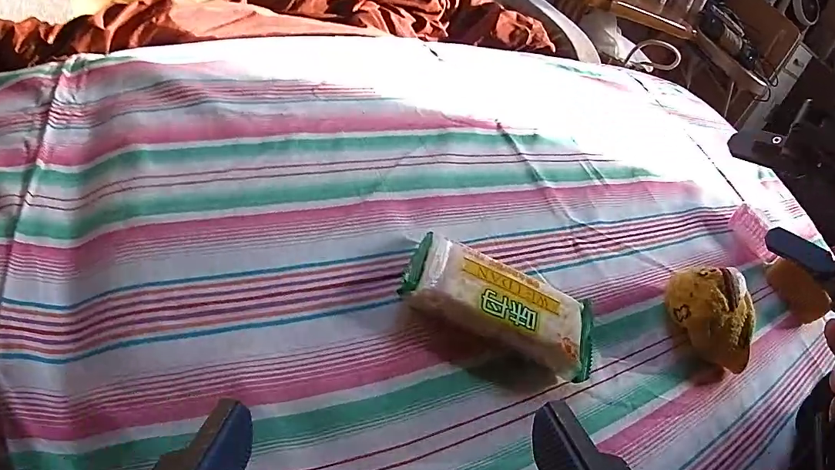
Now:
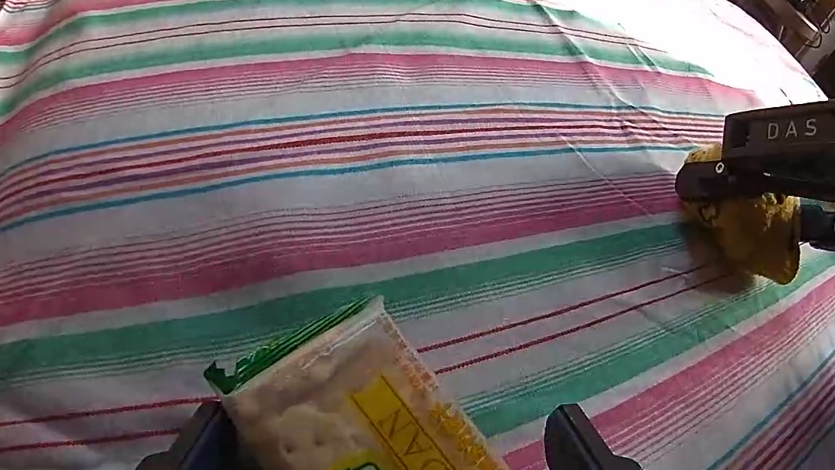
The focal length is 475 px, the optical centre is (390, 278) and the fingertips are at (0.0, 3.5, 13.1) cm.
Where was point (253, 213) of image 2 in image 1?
[314, 342]
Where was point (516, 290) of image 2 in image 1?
[497, 387]
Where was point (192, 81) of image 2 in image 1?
[246, 226]
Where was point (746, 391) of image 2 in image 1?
[671, 442]
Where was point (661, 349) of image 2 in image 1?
[603, 418]
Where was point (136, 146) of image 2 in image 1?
[213, 284]
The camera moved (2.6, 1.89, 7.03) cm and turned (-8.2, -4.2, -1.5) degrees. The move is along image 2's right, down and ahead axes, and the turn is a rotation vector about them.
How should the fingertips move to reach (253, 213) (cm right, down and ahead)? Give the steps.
Match in image 1: (314, 342)
Lens distortion: small
Without the rotation = (314, 342) rotated by (8.2, 4.2, 1.5) degrees = (349, 272)
Shift in x = 349 - 253 = 96 px
Pixels from centre = 349 - 390 = -41 px
Depth = (focal length * move right - pixels from centre * move ahead) / shift = (475 * 2.6 - (-41) * 7.03) / 96 = (1235 - (-288.23)) / 96 = 1523.23 / 96 = 15.9 cm
Right of the camera: about -4.8 cm
Down from the camera: about -2.3 cm
From the fingertips = (right, down, depth) - fingertips = (-4.8, -2.3, 15.9) - (0.0, 3.5, 13.1) = (-4.8, -5.8, 2.8) cm
Between the fingers? no
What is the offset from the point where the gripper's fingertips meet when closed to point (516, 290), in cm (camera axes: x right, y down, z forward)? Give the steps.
Match in image 1: (497, 387)
Lens distortion: too large to triangulate
Estimated depth: about 15.9 cm
Right of the camera = (x - centre x) * depth / focal length = (516 - 390) * 15.9 / 475 = 4.2 cm
Down from the camera = (y - centre y) * depth / focal length = (290 - 278) * 15.9 / 475 = 0.4 cm
From the fingertips = (right, down, depth) - fingertips = (4.2, 0.4, 15.9) - (0.0, 3.5, 13.1) = (4.2, -3.1, 2.8) cm
Between the fingers? no
